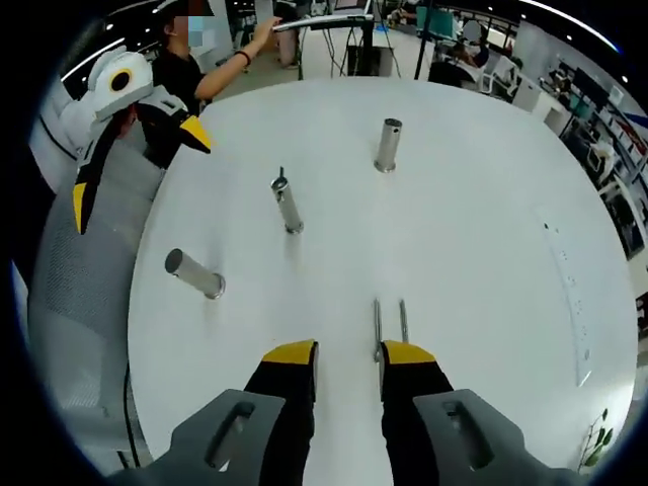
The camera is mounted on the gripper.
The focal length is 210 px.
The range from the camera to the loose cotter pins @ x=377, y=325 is 16 cm.
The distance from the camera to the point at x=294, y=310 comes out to 17 cm.
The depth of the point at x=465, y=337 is 15 cm.
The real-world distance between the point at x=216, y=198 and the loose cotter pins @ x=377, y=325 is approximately 23 cm.
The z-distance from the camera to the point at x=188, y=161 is 27 cm.
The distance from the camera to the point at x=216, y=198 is 23 cm.
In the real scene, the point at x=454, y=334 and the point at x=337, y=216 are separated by 16 cm, point to point.
